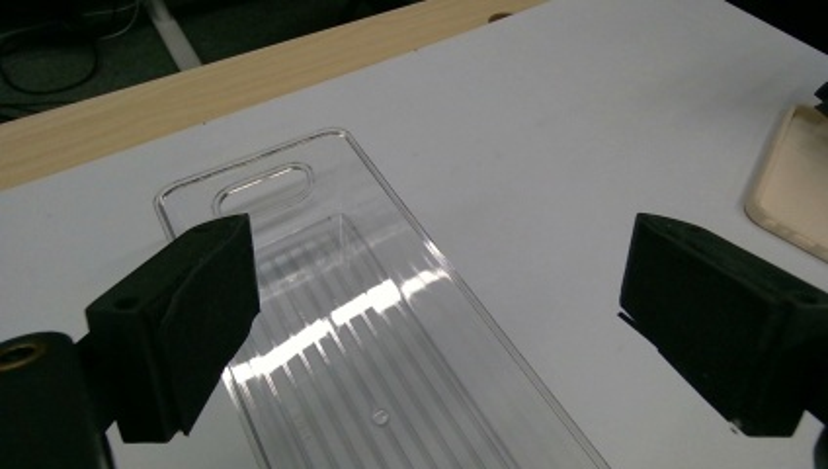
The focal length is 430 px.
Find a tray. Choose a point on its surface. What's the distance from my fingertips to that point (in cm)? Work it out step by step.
Where the fingertips would meet: pixel (451, 241), depth ≈ 11.2 cm
Tray: pixel (381, 378), depth ≈ 22.8 cm
Ahead = object depth − fingertip depth = 22.8 − 11.2 = 11.6 cm
Right of the fingertips ≈ -2.7 cm
Down from the fingertips ≈ 7.5 cm
Total distance = √(ahead² + right² + down²) = √(11.6² + (-2.7)² + 7.5²) = 14.1 cm
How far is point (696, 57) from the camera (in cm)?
43.3
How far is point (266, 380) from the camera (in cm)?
22.1
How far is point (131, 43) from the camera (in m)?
1.347
